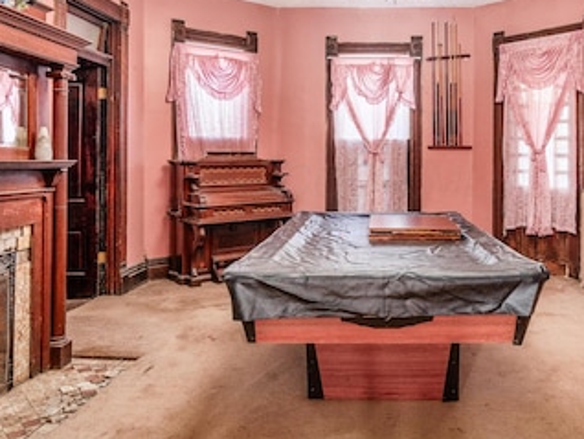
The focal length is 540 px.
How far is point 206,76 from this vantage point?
563cm

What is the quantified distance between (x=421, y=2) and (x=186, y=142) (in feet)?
9.36

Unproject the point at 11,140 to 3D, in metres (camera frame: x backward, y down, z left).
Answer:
(-3.20, -0.44, 1.44)

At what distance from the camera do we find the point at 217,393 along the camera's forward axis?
2878 millimetres

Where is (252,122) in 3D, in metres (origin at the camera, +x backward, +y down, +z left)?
(-5.93, -1.06, 0.38)

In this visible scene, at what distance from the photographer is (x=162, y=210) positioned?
220 inches

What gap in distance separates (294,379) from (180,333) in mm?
1211

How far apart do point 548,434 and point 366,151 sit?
4128 millimetres

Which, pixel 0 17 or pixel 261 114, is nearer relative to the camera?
pixel 0 17

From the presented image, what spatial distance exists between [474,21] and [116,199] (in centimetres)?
404

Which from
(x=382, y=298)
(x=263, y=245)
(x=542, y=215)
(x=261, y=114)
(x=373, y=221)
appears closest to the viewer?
(x=382, y=298)

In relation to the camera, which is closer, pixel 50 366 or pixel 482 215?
pixel 50 366

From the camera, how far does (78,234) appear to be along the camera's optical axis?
5.02 meters

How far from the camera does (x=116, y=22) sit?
4.96 metres

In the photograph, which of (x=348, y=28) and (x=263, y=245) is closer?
(x=263, y=245)

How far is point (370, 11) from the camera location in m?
5.77

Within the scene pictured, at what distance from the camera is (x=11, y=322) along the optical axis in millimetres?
3125

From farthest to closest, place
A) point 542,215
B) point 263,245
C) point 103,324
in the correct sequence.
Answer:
point 542,215 > point 103,324 > point 263,245

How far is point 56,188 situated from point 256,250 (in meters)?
1.51

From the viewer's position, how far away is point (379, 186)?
19.5 ft

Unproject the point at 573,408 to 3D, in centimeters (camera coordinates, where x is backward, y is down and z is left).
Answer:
(-237, 88, -131)

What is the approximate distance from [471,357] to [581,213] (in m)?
2.50

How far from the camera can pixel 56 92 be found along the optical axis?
131 inches
